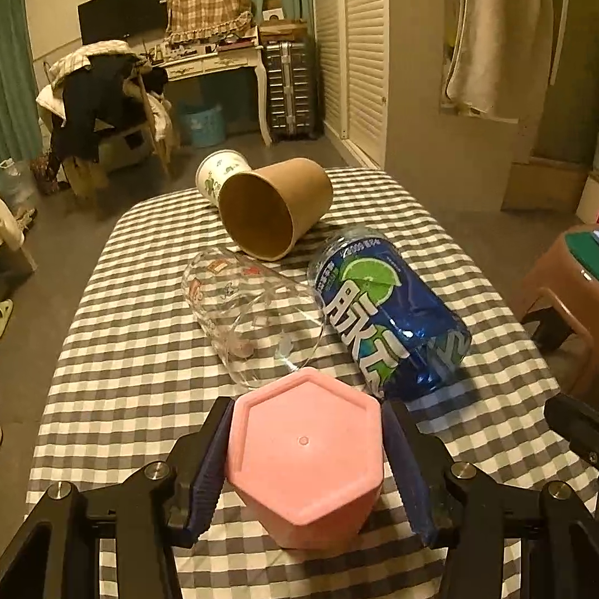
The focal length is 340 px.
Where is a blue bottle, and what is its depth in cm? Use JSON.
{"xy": [406, 340], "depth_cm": 16.9}
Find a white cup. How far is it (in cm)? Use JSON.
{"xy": [220, 164], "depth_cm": 35.9}
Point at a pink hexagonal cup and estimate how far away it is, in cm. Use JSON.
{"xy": [307, 438], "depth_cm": 9.9}
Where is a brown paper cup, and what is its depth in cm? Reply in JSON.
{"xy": [266, 207], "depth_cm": 34.1}
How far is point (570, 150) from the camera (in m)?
1.200
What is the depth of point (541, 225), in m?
1.322
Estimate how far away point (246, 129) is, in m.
2.272
